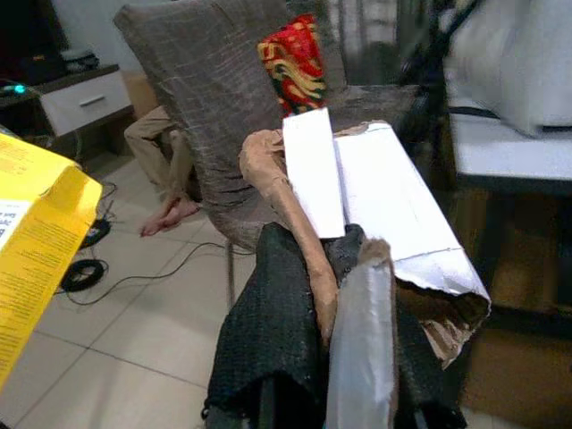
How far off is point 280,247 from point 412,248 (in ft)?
0.132

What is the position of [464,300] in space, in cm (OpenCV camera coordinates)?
(4.4, 2.3, 8.9)

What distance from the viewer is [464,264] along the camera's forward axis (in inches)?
3.66

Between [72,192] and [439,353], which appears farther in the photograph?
[72,192]

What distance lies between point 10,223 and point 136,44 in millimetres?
681

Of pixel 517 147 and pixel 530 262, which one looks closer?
pixel 517 147

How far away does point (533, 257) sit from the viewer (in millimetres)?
462

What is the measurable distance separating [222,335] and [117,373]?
3.920ft

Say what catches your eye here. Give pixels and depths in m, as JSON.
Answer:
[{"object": "torn box", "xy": [375, 197], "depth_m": 0.115}]

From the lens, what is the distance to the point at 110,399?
98.0 centimetres

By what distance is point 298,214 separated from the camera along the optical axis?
92mm

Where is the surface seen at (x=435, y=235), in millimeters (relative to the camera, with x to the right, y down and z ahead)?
(42, 7, 102)

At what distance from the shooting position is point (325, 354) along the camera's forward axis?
0.060m

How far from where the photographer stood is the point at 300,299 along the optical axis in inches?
2.52

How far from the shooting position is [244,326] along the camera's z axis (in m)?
0.061

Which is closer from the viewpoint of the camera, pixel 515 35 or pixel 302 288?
pixel 302 288

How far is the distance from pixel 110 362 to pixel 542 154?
3.923 ft

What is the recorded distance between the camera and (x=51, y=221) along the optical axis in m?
0.202
